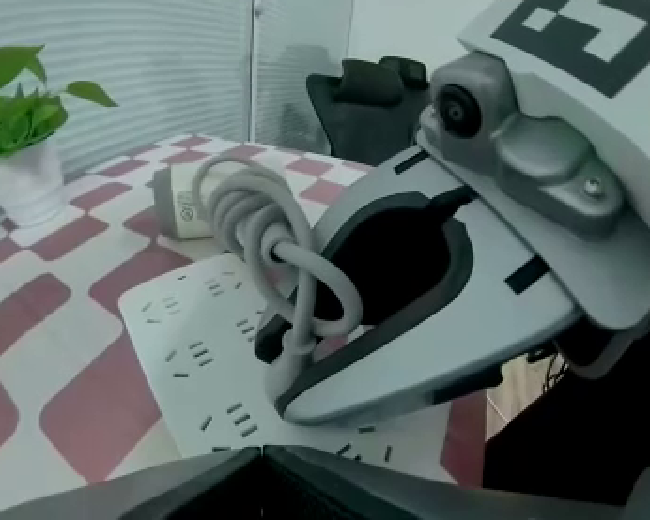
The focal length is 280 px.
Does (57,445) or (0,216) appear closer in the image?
(57,445)

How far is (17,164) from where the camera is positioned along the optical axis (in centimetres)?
19.3

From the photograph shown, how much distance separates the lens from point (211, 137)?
0.584 metres

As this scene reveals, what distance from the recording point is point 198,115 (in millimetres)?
680

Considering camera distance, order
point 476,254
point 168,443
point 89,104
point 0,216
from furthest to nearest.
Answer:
point 89,104
point 0,216
point 168,443
point 476,254

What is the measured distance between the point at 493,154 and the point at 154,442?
0.193m

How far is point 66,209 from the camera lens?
0.920 ft

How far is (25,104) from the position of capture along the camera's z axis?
195 mm

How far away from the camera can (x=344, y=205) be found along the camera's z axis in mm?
130

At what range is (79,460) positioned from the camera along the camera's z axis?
0.088 metres

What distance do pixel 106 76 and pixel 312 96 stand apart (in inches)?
30.53

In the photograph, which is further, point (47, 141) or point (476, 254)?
point (47, 141)

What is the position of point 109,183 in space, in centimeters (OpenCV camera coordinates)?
(-31.9, -13.2, 35.4)

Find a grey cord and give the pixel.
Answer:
[286,252]

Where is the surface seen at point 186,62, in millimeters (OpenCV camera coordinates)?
(-301, -492, 575)

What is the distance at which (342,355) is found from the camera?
91 mm

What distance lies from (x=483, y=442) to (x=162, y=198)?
29.7 centimetres

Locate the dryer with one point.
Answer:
(203, 196)

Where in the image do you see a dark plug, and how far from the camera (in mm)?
[284, 374], 102 mm

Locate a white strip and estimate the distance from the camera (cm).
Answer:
(190,335), 13.7 cm

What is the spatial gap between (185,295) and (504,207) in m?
0.165
